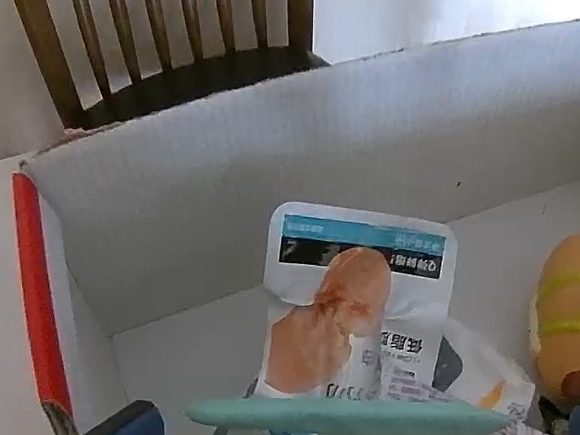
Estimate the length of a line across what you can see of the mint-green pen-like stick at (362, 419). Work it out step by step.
Physical size ≈ 9.7 cm
Edge pixels: (186, 414), (506, 424)
Size in pixels = √((506 - 186)² + (424 - 414)²) = 320 px
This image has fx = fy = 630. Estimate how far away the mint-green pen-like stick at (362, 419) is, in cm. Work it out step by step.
Depth = focal length × physical size / size in pixels = 630 × 9.7 / 320 = 19.1 cm
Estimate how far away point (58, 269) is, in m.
0.19
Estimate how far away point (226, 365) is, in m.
0.27
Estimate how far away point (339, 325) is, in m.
0.21
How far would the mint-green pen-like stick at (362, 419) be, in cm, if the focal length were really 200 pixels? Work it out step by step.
Depth = focal length × physical size / size in pixels = 200 × 9.7 / 320 = 6.1 cm
